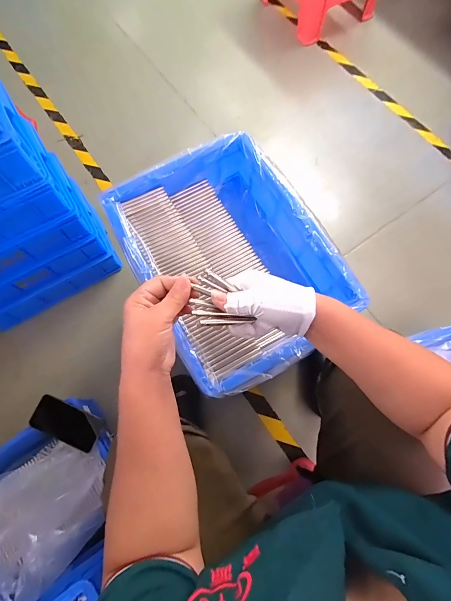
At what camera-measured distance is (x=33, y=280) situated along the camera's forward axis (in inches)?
30.96

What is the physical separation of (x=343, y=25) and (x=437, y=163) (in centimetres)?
73.2

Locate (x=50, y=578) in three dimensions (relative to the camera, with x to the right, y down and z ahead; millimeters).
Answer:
(-312, 495, 548)

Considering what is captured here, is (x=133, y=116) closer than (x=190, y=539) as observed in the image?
No

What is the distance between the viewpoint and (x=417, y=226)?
115.7cm

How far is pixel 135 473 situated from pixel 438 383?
0.34m

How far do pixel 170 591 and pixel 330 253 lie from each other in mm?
466

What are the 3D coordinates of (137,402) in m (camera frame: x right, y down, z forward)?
(-0.092, 0.107, 0.323)

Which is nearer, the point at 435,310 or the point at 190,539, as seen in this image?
the point at 190,539

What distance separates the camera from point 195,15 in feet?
4.69

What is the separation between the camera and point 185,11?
4.730 ft

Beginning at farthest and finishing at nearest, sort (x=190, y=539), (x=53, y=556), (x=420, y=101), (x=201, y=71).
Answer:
(x=201, y=71)
(x=420, y=101)
(x=53, y=556)
(x=190, y=539)

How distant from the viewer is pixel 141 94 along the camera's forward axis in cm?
111.8

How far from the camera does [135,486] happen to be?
31.8 centimetres

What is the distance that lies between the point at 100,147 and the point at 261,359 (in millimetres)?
1021

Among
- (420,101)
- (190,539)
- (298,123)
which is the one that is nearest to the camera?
(190,539)

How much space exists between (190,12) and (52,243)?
4.668ft

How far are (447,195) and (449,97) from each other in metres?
0.33

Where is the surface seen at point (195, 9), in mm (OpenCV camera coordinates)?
(-138, -1337, 1416)

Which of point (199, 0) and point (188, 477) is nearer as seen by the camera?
point (188, 477)

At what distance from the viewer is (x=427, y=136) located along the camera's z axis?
41.72 inches

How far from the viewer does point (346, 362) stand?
36.3cm

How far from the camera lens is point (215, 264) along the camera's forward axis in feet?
1.96
